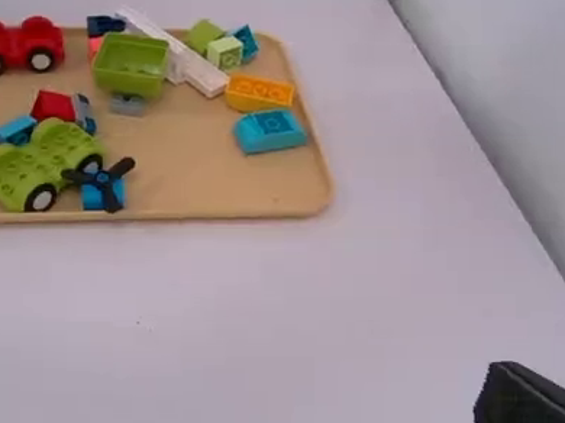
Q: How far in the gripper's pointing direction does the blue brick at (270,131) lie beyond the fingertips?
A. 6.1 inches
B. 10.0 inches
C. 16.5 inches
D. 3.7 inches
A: C
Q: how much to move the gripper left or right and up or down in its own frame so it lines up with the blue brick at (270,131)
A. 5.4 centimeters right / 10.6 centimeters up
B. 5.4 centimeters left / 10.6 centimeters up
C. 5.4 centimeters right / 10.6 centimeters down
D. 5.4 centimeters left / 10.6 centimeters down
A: C
